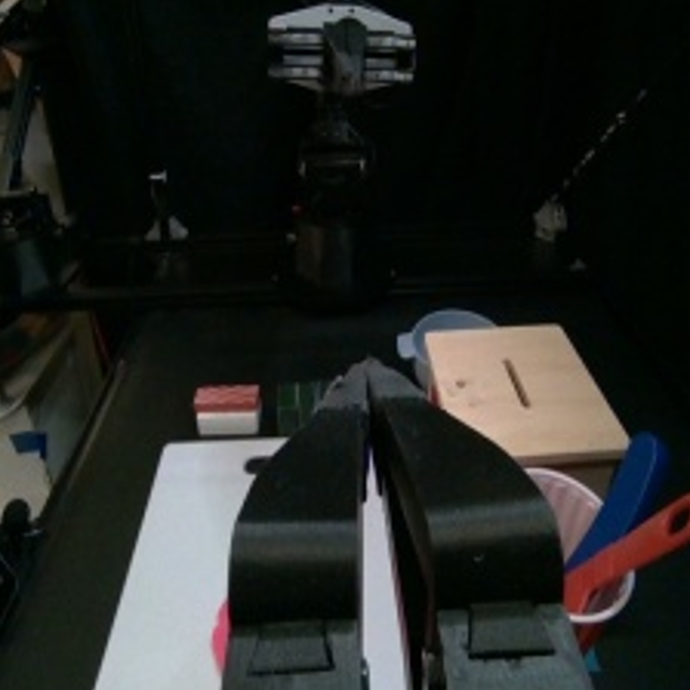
- How far from the camera would you say point <408, 457> is, in mm? Digits only.
= 91
- How far into the scene is point <482, 586>, counting from the camera, in mm? Digits only.
= 72
- depth from camera for point <448, 485>
I need it in mm. Digits only.
= 82
- Estimate how far point <528, 568> lies from point <408, 457> in the physical scene. I need it in mm. Digits only.
= 26
- how far is point <482, 586> from point <448, 485> in real life
I need it in mm. Digits only.
= 14
